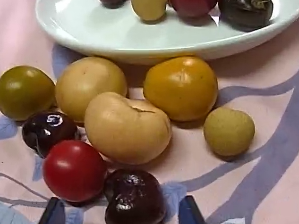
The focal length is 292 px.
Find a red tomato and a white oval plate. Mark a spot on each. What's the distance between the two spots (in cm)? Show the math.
Red tomato: pixel (75, 170), depth ≈ 13.9 cm
White oval plate: pixel (75, 11), depth ≈ 27.0 cm
Gap in the image plane ≈ 14.0 cm
Depth gap = 27.0 - 13.9 = 13.1 cm
Straight-line distance = √(gap in the image plane² + depth gap²) = √(14.0² + 13.1²) = 19.2 cm
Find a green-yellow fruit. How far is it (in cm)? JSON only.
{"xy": [25, 93], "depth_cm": 18.1}
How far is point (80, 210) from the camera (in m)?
0.15
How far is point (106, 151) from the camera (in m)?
0.14
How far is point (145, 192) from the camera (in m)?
0.13
